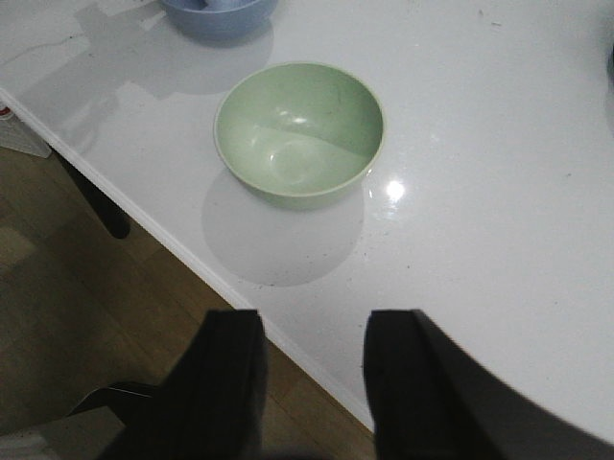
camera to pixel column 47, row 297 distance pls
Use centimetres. 119.0
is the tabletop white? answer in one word yes
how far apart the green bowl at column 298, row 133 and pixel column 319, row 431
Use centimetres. 81.0
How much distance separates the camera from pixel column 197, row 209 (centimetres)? 39.8
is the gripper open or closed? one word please open
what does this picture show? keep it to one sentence a gripper's two dark fingers point toward a white table holding an empty pale green bowl, with part of a blue bowl at the top edge and a brown wood-look floor below.
